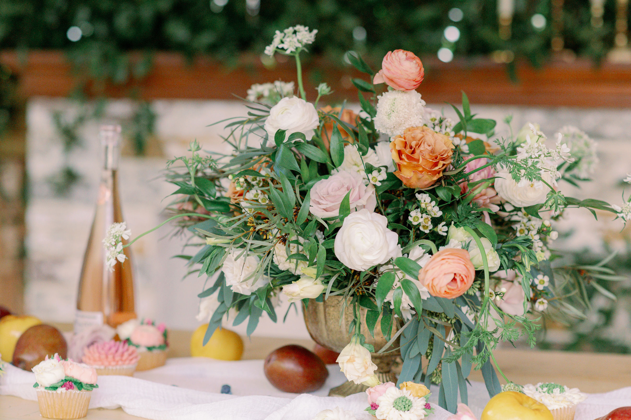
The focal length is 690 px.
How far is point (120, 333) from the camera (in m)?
0.969
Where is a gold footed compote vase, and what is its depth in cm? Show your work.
Position in the image: (339, 336)
Endpoints: (310, 300), (395, 381)
Apparent size = √((395 − 310)² + (381 − 300)²) = 117 px
Physical size ≈ 14.2 cm
Depth = focal length × physical size ÷ apparent size = 690 × 14.2 ÷ 117 = 83.7 cm
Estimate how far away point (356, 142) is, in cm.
78.1
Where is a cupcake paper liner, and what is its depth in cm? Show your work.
Position in the image: (64, 403)
Endpoints: (39, 403), (89, 404)
Apparent size = √((89 − 39)² + (404 − 403)²) = 50 px
Physical size ≈ 5.6 cm
Depth = focal length × physical size ÷ apparent size = 690 × 5.6 ÷ 50 = 77.3 cm
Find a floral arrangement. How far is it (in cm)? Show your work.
Position in the image: (386, 219)
Endpoints: (170, 177), (613, 276)
Apparent size = √((613 − 170)² + (276 − 177)²) = 454 px
Physical size ≈ 49.9 cm
Depth = focal length × physical size ÷ apparent size = 690 × 49.9 ÷ 454 = 75.8 cm
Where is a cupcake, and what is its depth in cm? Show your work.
Position in the image: (64, 388)
Endpoints: (47, 356), (79, 418)
Apparent size = √((79 − 47)² + (418 − 356)²) = 70 px
Physical size ≈ 7.8 cm
Depth = focal length × physical size ÷ apparent size = 690 × 7.8 ÷ 70 = 76.9 cm
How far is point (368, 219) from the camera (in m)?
0.699
